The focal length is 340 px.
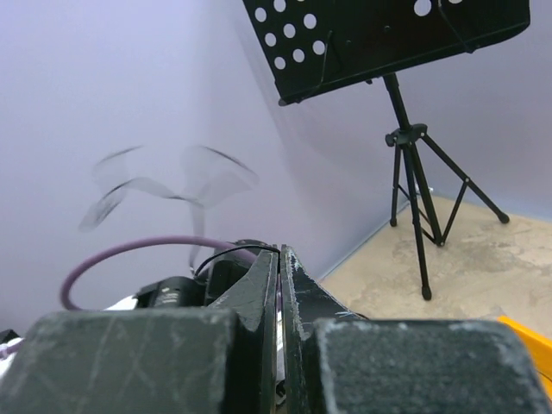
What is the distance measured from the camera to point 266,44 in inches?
24.12

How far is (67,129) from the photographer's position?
1.892ft

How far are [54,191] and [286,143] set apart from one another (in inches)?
18.39

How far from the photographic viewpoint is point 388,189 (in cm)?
96.2

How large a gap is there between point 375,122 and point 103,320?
0.922 m

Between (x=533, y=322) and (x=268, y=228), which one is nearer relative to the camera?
(x=533, y=322)

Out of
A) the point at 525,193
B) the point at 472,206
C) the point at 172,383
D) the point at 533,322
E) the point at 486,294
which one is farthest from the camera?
the point at 472,206

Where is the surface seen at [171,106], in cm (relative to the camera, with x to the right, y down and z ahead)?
(-21.4, -20.2, 64.7)

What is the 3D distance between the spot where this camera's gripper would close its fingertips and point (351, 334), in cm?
11.8

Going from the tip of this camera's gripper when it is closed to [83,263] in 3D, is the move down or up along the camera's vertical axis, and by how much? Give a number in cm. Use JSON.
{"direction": "down", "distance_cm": 7.8}

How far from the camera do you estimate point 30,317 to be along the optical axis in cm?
61.7

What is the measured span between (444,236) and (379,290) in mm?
185

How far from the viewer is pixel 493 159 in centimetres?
74.4

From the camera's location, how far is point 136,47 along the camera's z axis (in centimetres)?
59.6

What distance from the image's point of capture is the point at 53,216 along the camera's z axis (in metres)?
0.597

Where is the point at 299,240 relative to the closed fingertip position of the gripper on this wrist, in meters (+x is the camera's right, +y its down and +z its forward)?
(0.044, 0.053, 0.711)

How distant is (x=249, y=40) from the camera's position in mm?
687

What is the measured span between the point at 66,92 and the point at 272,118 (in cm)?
38.9

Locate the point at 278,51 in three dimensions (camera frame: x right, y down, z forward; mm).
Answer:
(-8, -290, 609)

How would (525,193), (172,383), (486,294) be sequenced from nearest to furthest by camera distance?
1. (172,383)
2. (486,294)
3. (525,193)

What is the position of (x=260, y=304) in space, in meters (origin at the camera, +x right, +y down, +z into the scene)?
(-0.005, 0.022, 0.083)

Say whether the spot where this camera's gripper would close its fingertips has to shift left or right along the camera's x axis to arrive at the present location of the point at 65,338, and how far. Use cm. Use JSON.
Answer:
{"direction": "left", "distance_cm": 1.9}

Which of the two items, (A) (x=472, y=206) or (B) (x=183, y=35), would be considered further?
(A) (x=472, y=206)

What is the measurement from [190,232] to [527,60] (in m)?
0.708

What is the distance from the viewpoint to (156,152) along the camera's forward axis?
65.4cm

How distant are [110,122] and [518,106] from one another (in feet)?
2.496

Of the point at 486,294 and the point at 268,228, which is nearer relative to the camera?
the point at 486,294
